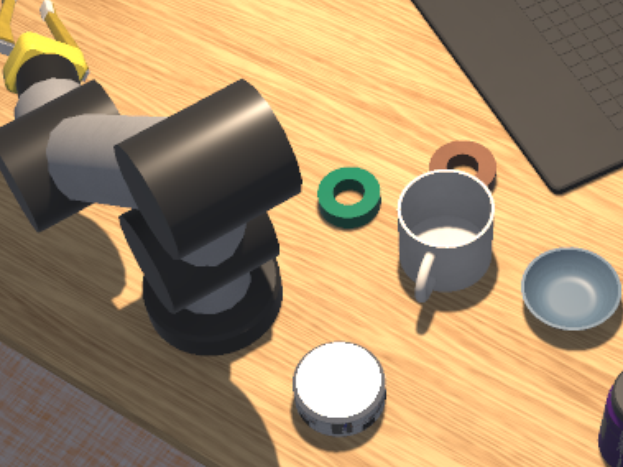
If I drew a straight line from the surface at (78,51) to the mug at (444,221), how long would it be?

About 1.3 ft

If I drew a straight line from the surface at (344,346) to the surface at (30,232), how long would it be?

About 1.2 ft

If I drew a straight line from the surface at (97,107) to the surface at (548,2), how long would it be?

About 1.8 ft

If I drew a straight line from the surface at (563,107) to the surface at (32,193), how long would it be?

About 1.8 ft

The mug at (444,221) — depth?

About 4.5 ft

